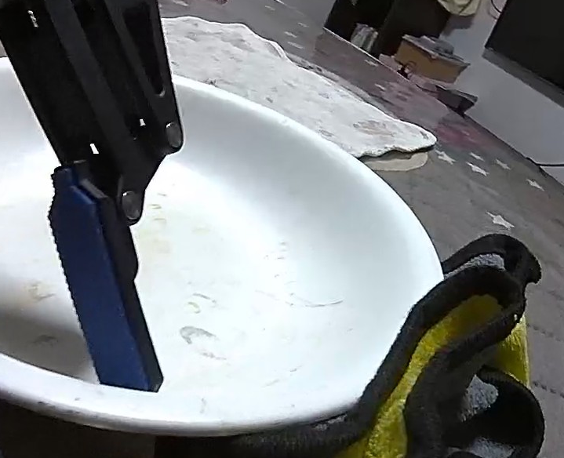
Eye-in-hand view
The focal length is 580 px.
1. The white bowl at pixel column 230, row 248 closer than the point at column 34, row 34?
No
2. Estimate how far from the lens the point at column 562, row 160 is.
92.0 inches
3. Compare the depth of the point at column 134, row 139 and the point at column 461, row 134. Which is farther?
The point at column 461, row 134
